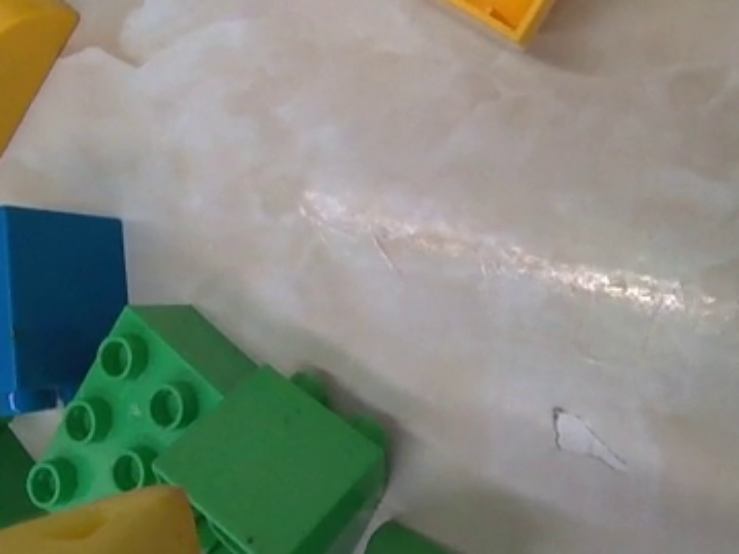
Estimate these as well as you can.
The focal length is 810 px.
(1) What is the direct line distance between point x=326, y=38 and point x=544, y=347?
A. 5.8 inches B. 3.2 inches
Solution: B. 3.2 inches
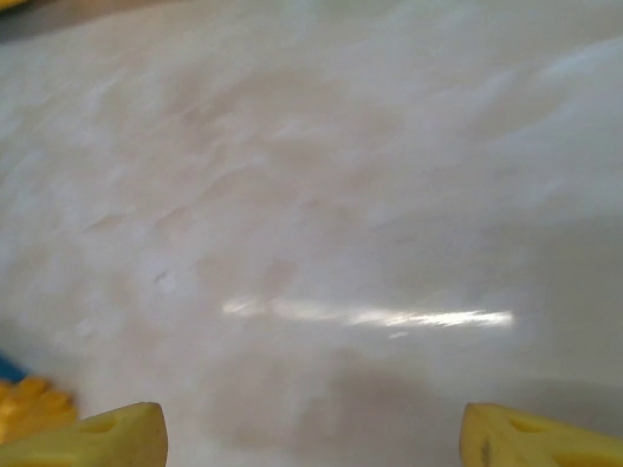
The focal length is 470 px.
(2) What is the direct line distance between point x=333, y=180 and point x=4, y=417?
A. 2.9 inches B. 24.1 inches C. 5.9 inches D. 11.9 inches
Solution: C. 5.9 inches
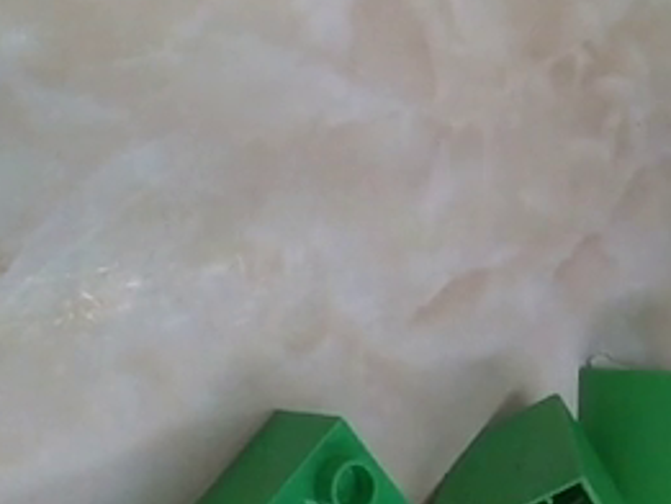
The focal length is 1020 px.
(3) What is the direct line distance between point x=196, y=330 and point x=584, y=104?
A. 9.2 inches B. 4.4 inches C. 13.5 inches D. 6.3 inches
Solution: B. 4.4 inches
